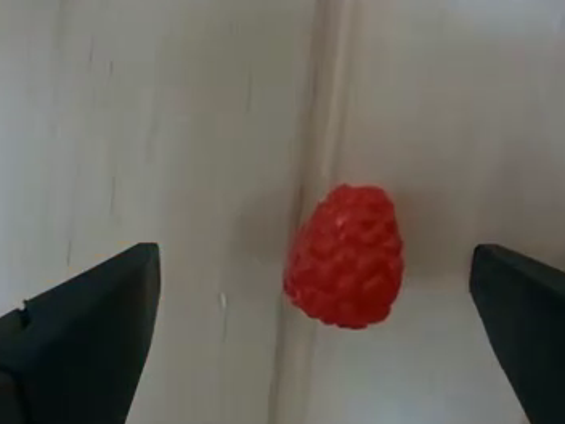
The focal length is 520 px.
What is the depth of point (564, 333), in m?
0.078
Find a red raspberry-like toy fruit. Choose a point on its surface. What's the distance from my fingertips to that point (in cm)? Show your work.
Where the fingertips would meet: at (320, 266), depth ≈ 11.0 cm
Red raspberry-like toy fruit: at (347, 254), depth ≈ 9.7 cm
Forward = object depth − fingertip depth = 9.7 − 11.0 = -1.3 cm
Right of the fingertips ≈ 0.4 cm
Down from the fingertips ≈ -0.4 cm
Total distance = √(forward² + right² + down²) = √((-1.3)² + 0.4² + (-0.4)²) = 1.4 cm
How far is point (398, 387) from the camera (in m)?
0.119
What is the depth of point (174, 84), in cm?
11.6
